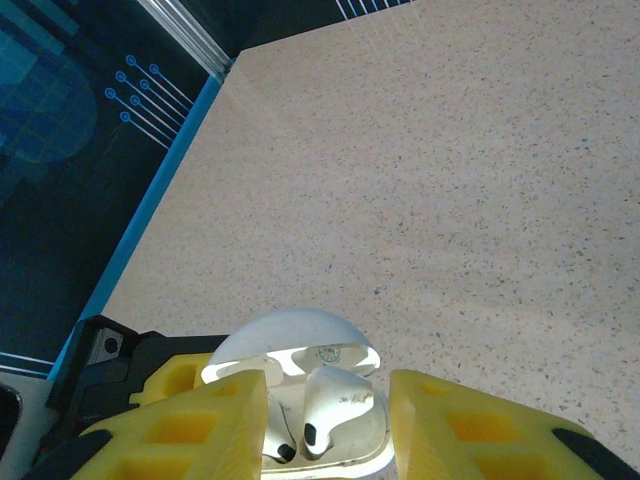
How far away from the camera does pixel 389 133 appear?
456mm

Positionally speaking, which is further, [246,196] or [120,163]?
[120,163]

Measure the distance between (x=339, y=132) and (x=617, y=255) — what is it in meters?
0.331

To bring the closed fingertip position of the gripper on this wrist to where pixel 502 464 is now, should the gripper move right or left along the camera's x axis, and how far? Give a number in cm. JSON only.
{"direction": "right", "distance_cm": 2.6}

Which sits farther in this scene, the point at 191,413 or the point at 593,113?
the point at 593,113

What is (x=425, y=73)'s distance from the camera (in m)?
0.468

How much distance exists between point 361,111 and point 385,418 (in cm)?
45.7

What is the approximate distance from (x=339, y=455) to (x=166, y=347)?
0.070m

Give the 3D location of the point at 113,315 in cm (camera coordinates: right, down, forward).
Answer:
(-31.8, 10.9, 59.5)

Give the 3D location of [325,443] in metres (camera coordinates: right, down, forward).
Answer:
(0.001, 0.048, 0.093)

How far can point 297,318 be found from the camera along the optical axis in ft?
0.332

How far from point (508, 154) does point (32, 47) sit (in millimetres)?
681

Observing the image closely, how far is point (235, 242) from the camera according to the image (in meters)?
0.517

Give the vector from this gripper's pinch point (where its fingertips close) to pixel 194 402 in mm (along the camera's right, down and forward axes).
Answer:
(-25, -5, -20)

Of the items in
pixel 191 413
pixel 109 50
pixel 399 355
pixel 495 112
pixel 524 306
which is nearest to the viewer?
pixel 191 413

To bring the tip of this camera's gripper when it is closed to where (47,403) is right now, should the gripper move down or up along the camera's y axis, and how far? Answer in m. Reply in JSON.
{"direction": "down", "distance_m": 0.020}

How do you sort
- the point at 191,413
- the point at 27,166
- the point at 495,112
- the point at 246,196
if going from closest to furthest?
the point at 191,413, the point at 495,112, the point at 246,196, the point at 27,166

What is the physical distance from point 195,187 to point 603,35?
54.9cm

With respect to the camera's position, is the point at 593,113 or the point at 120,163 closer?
the point at 593,113

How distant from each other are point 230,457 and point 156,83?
0.810 meters

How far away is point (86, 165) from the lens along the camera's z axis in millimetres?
657

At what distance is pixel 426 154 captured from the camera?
1.356ft

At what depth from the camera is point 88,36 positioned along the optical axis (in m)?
0.638

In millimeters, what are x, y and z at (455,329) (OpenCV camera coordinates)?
(109, 70, 318)

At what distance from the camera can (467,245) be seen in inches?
13.55

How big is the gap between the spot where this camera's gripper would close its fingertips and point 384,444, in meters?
0.019

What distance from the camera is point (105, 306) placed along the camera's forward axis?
61.9 cm
